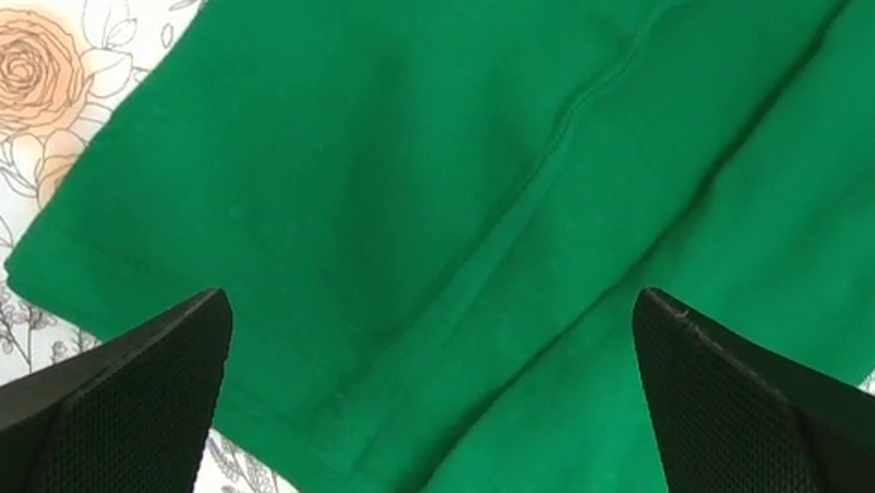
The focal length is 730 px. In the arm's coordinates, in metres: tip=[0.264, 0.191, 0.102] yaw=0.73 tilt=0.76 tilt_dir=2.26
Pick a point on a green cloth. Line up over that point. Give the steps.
Green cloth: pixel (593, 32)
Going straight down, the gripper lands at: (422, 241)
Gap right in the image ~ 0.052 m
Gap up in the image ~ 0.065 m
Image right, in the arm's axes = (cos(yaw), sin(yaw)) = (cos(0.73), sin(0.73)) = (0.745, 0.667)
Image up, in the arm's axes = (-sin(yaw), cos(yaw)) = (-0.667, 0.745)
Move = gap right * image right + gap up * image up = 0.052 * (0.745, 0.667) + 0.065 * (-0.667, 0.745) = (-0.005, 0.083) m
Goal = tip + move = (0.264, 0.191) + (-0.005, 0.083) = (0.259, 0.274) m
Length of the move = sqrt((-0.005)**2 + 0.083**2) = 0.083 m
Lined up before the move (within 0.02 m)? 0.083 >= 0.02, so no
